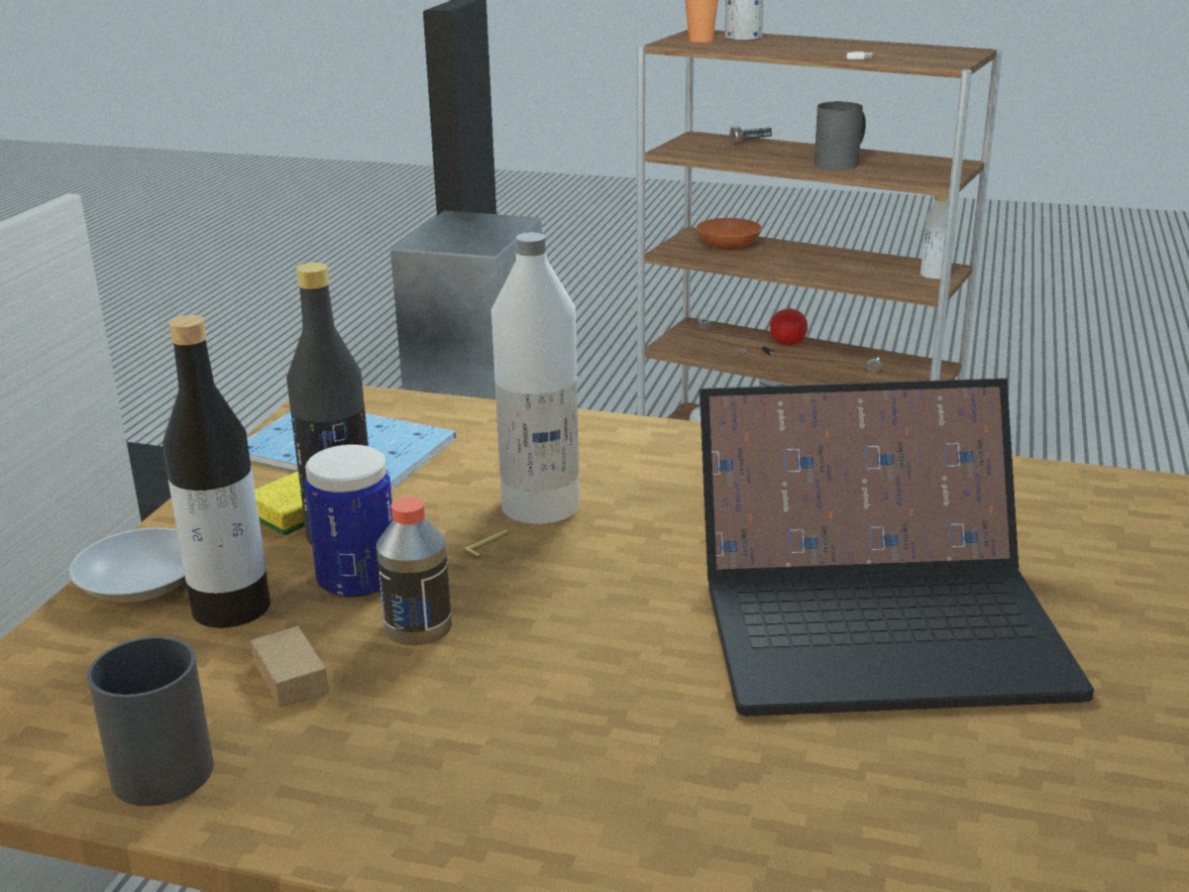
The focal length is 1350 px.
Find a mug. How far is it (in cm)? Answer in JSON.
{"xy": [153, 724], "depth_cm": 104.4}
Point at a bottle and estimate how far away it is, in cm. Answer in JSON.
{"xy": [536, 390], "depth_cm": 140.9}
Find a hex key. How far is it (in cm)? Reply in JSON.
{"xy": [483, 543], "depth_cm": 143.5}
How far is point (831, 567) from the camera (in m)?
1.352
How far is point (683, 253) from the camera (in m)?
2.798
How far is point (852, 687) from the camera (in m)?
1.183
